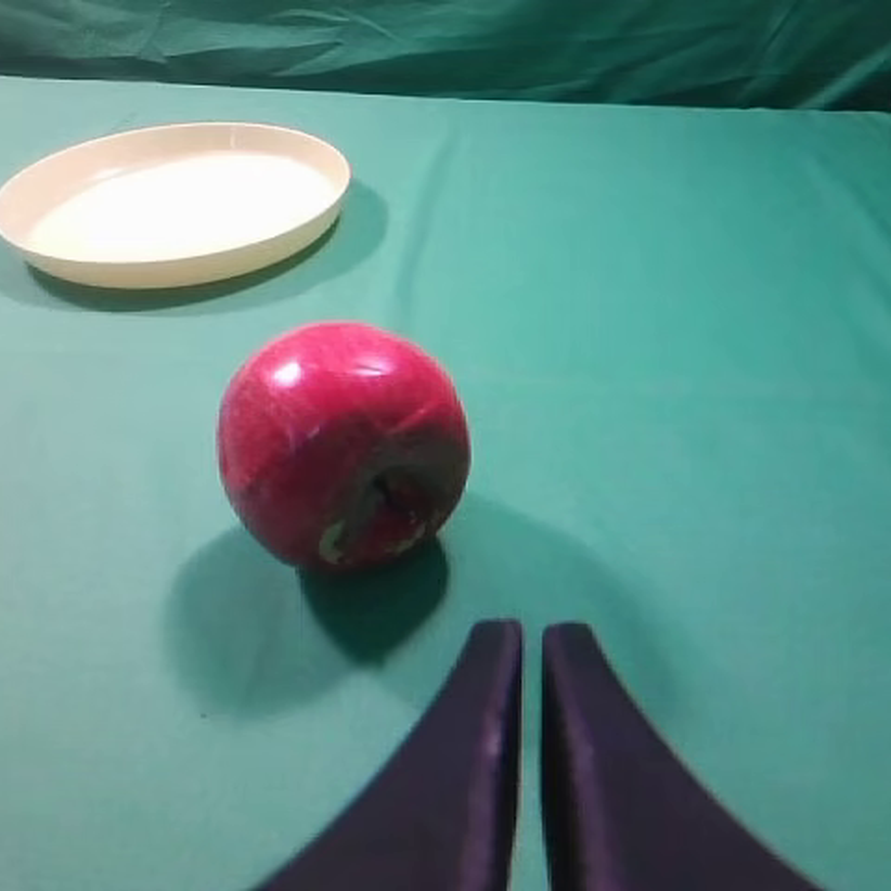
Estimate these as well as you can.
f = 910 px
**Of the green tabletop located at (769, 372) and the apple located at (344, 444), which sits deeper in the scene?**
the green tabletop

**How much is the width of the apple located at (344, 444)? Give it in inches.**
about 3.0 in

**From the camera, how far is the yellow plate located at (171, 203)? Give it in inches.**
about 21.0 in

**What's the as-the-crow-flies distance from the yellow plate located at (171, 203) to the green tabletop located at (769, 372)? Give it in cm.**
about 35.5 cm

